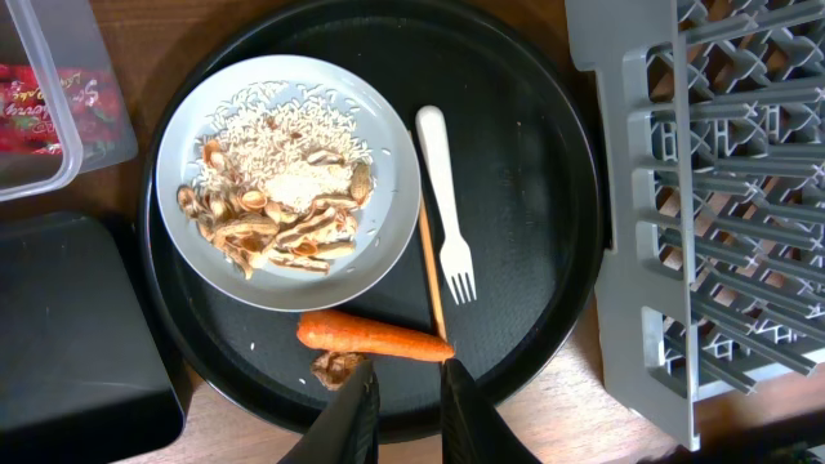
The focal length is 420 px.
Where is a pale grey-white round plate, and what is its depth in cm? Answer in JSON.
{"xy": [279, 77], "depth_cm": 29.8}
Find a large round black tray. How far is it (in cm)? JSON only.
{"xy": [440, 57], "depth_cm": 31.8}
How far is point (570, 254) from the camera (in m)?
0.369
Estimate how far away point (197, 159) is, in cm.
30.2
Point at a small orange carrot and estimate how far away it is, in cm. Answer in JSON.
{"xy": [333, 330], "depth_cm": 32.1}
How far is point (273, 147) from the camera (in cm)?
29.9
